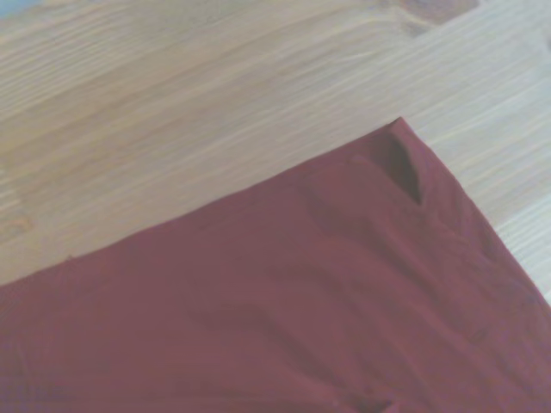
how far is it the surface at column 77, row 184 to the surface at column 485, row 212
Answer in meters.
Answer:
Estimated: 0.151m.
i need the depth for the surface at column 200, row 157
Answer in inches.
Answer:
I'd estimate 7.8in.
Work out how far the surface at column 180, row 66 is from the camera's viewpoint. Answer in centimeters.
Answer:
Approximately 21.0cm.
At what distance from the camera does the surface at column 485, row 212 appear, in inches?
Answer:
Close to 7.9in.
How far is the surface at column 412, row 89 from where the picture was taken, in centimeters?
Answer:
21.4cm or so.
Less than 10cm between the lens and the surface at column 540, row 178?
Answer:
Nope
